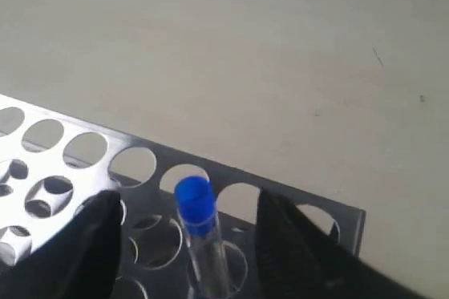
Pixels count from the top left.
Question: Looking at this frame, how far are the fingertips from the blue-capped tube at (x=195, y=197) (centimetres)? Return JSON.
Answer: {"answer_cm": 0.6}

